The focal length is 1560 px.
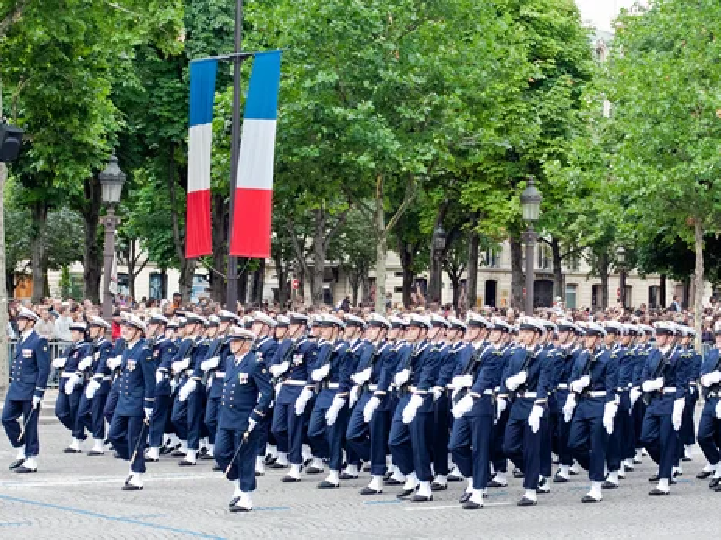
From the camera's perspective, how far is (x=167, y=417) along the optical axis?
66.0ft

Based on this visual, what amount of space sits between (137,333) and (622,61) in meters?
24.0

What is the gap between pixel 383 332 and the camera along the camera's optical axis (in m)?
18.2

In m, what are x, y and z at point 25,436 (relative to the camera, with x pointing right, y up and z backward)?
(-4.00, -1.99, -18.57)

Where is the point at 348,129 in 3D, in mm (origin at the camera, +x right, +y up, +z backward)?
(-282, 3170, -35218)

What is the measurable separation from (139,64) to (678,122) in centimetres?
1536

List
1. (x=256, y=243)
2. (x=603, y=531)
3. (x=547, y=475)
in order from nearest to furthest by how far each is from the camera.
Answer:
(x=603, y=531) → (x=547, y=475) → (x=256, y=243)

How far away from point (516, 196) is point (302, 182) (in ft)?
50.7

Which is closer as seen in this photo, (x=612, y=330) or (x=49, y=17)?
(x=612, y=330)

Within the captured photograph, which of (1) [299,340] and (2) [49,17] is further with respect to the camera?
(2) [49,17]

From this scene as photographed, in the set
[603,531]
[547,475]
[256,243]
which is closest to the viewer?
[603,531]

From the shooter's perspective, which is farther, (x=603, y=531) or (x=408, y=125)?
(x=408, y=125)

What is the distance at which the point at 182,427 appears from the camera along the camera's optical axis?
2033 cm

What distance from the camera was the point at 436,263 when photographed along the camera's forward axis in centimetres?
5714

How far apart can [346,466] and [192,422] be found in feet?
7.06

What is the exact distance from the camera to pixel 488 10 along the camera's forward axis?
125ft

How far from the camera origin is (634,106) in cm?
3725

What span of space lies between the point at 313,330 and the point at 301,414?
106 centimetres

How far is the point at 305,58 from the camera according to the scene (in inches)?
1396

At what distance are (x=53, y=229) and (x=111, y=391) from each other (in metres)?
57.6

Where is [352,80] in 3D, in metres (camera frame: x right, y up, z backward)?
(-0.18, 4.32, -35.41)

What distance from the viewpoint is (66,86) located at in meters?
30.0

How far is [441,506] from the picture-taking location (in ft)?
54.2
